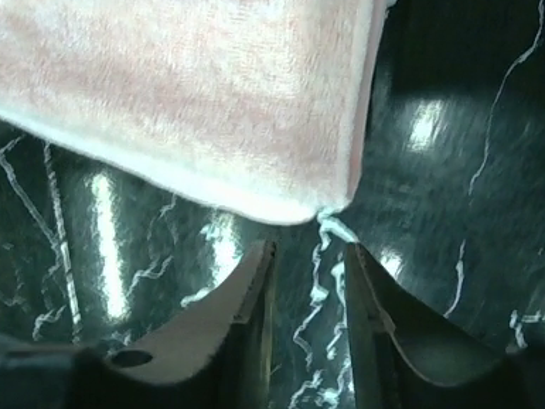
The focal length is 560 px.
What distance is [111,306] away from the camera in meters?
0.29

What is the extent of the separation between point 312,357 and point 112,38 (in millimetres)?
168

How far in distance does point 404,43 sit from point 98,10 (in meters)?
0.10

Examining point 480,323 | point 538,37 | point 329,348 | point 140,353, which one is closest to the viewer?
point 140,353

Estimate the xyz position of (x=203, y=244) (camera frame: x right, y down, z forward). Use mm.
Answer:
(-30, 17, 245)

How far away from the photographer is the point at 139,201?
0.797ft

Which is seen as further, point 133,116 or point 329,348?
point 329,348

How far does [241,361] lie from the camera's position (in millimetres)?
89

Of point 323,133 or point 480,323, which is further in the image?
point 480,323

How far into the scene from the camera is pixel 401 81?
0.570 feet

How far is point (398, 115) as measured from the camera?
0.18m

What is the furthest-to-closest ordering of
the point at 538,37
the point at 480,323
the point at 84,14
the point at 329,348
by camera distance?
the point at 329,348, the point at 480,323, the point at 84,14, the point at 538,37

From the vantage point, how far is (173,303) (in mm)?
275

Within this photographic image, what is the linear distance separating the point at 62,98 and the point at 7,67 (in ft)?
0.07

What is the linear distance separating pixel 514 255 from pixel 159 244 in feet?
0.49

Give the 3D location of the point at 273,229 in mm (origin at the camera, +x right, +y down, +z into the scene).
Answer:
(1, 10, 229)

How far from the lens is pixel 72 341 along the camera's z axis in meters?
0.33

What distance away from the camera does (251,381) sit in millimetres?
100

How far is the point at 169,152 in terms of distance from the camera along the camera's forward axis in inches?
7.55

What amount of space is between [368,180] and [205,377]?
14.3 centimetres

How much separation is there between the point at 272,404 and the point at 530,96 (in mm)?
209

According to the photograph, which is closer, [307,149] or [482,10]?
[482,10]

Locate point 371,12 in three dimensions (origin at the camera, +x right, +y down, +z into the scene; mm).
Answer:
(27, -53, 148)
